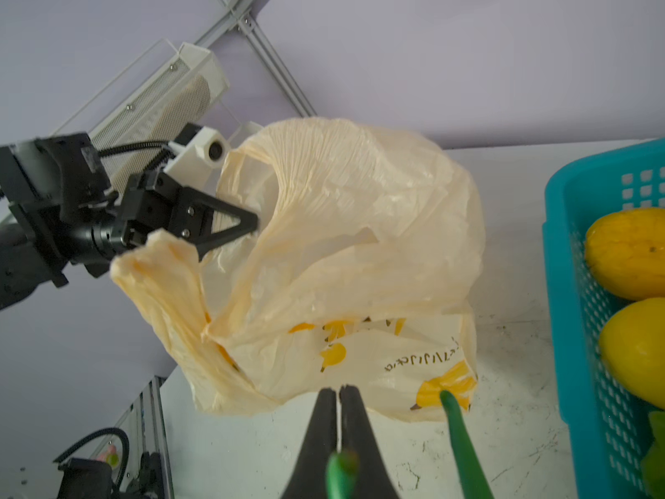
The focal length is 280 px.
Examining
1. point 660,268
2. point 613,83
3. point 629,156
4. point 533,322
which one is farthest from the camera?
point 613,83

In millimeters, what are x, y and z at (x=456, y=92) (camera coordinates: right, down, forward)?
(203, -241, 447)

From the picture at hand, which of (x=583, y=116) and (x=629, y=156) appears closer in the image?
(x=629, y=156)

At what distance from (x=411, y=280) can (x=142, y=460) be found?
0.587m

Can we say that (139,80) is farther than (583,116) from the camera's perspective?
Yes

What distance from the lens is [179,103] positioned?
0.479m

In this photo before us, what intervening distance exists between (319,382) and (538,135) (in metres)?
0.461

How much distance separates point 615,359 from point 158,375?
33.04 inches

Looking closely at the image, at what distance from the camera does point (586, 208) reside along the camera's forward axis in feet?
0.788

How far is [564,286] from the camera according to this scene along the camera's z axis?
0.195 m

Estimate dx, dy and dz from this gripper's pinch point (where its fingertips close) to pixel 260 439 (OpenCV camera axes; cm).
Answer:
(-10.2, 20.5, 31.1)

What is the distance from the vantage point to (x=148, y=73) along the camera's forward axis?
1.817ft

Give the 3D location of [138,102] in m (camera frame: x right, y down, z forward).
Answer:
(-0.381, -0.270, 0.546)

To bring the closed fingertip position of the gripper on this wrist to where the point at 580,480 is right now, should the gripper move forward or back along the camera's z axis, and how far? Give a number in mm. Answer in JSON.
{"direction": "forward", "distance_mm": 49}

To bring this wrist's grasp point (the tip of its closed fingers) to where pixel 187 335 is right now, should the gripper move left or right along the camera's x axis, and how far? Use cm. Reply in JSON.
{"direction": "left", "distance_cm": 7.1}

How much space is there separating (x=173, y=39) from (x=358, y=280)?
2.232ft

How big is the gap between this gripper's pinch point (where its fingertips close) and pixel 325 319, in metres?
0.056

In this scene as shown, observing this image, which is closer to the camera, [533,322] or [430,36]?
[533,322]

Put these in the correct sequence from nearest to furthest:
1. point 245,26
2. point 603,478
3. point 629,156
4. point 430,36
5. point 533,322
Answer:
point 603,478, point 629,156, point 533,322, point 430,36, point 245,26

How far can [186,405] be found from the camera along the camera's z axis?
0.555m

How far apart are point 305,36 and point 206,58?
0.210 m

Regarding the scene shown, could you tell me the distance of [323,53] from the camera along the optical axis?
0.569 metres

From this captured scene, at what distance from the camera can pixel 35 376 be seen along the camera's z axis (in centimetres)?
57.5

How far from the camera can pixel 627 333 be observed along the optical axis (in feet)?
0.546

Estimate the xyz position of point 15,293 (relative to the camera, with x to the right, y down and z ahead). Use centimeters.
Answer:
(-28.4, 3.7, 25.4)

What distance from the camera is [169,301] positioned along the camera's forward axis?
0.438ft

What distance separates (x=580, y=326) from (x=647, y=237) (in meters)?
0.088
